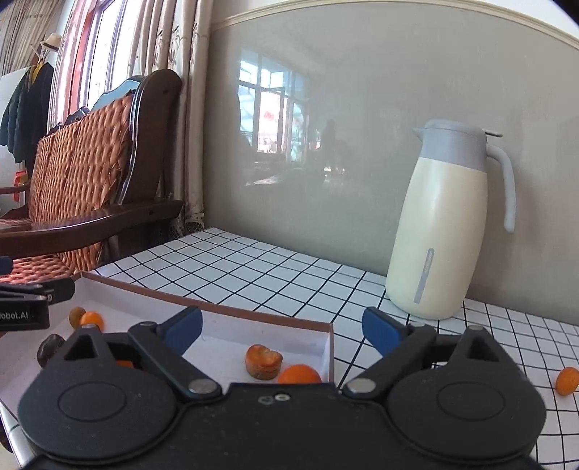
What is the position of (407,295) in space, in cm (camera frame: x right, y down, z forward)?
(17.2, 6.9, 34.3)

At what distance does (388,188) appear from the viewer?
45.7cm

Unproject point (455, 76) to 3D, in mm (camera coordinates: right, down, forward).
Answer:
(299, -295, 331)

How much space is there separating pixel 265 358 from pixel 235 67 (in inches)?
24.75

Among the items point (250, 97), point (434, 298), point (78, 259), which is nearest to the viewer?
point (434, 298)

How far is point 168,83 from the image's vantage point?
0.533 meters

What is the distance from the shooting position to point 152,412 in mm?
44

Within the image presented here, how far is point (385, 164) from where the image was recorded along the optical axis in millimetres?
448

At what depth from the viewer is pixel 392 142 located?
43.1 cm

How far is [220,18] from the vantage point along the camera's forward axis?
0.519m

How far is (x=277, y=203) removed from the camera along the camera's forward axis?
0.587 m

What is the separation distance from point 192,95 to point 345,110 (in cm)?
37.4

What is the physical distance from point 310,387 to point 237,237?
1.818ft

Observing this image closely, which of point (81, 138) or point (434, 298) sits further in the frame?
point (81, 138)

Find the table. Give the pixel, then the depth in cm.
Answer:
(253, 263), 48.0 cm

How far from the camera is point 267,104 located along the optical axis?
53.5 cm

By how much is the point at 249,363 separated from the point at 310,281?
0.221 m

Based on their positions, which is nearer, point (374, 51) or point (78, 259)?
point (374, 51)
